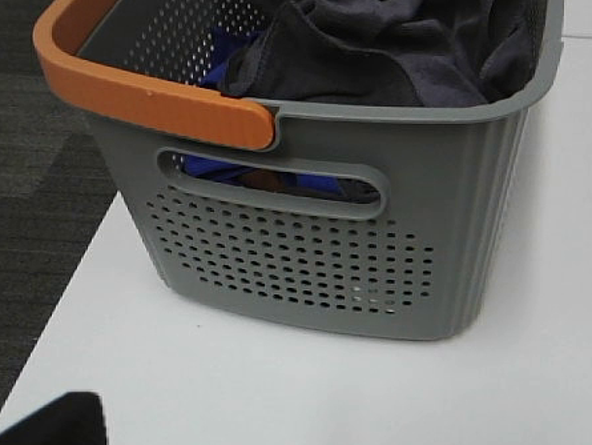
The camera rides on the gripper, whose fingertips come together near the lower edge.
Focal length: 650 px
How far from the tips of my gripper is the grey perforated plastic basket at <330, 260>?
[A] 0.557 metres
[B] 0.257 metres
B

Which way, up or down in its own camera frame, should the end effector shift to point directly at the large dark charcoal-grey terry towel at <385, 33>?
[A] up
[B] down
A

Determine how far the end effector tips are from the orange handle at <144, 88>.
[A] 0.434 metres
[B] 0.232 metres
B

I'd like the distance from the camera to the large dark charcoal-grey terry towel at <385, 33>.
[A] 0.289 metres
[B] 0.899 metres
[C] 0.510 metres
C

